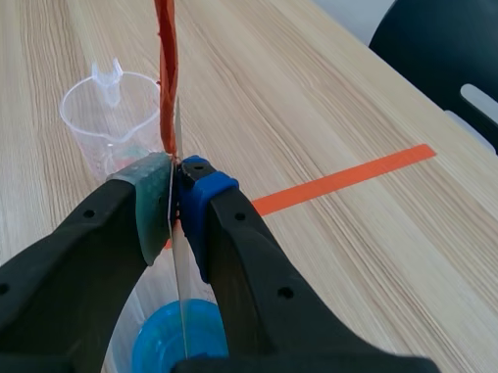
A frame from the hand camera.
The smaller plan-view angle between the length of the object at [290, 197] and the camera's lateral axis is 25 degrees.
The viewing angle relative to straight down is 37 degrees.
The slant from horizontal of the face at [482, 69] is 80 degrees.
